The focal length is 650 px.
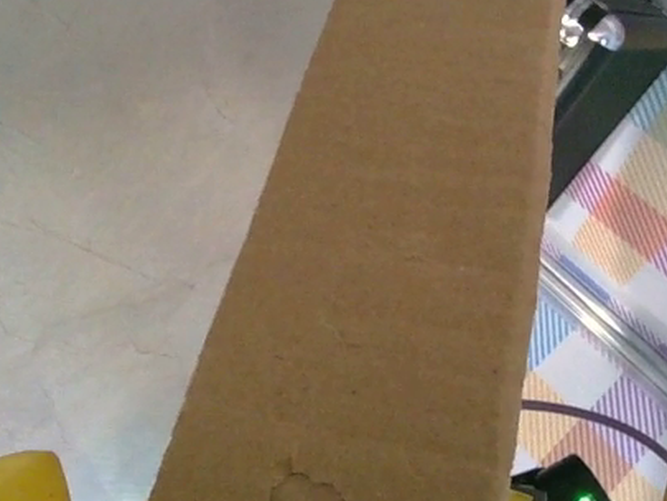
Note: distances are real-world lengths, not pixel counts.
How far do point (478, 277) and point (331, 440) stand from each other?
0.088 ft

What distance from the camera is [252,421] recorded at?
76mm

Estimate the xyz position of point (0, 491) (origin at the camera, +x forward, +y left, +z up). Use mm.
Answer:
(77, 39, -28)

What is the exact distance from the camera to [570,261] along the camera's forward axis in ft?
2.92

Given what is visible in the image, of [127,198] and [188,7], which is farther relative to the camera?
[127,198]

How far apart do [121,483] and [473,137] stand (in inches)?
20.42

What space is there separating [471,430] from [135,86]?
193 mm

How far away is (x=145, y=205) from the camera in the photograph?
28.2 cm

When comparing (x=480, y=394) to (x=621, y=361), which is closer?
(x=480, y=394)

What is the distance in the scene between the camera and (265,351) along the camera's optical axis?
7.9 cm

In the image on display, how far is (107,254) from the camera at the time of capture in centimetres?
28.8

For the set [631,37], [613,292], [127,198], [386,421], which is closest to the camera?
[386,421]

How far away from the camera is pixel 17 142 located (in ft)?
0.69

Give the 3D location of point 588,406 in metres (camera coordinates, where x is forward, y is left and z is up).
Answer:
(0.869, -0.349, -0.213)

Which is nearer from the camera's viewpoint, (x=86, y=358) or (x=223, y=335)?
(x=223, y=335)

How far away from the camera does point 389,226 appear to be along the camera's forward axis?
0.09 metres

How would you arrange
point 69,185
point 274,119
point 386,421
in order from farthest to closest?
point 274,119
point 69,185
point 386,421

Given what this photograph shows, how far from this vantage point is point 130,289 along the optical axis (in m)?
0.32

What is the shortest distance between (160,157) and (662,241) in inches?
24.53

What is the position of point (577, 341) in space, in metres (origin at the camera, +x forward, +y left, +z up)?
(0.904, -0.346, -0.130)

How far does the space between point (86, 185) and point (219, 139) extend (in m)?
0.06

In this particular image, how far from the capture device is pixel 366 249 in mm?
84

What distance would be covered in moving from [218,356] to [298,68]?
22.6 cm
